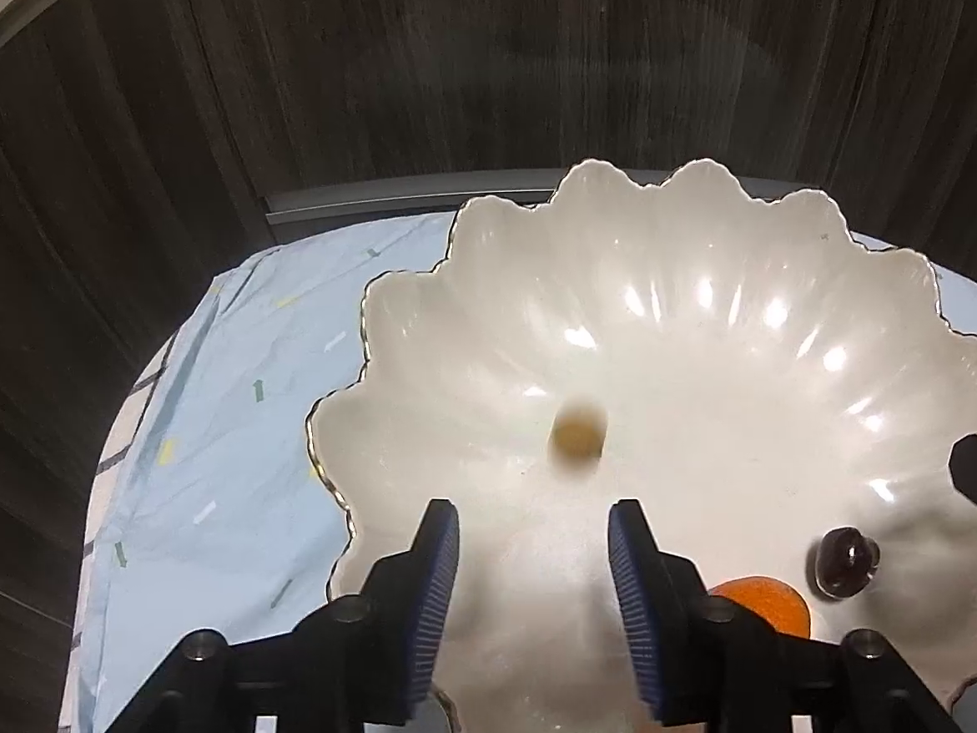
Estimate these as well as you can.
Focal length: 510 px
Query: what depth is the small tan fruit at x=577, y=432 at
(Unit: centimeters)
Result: 22.5
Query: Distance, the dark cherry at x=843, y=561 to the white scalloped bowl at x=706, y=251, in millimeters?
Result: 163
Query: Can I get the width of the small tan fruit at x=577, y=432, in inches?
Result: 1.0
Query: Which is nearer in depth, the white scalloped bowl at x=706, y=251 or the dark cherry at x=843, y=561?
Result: dark cherry
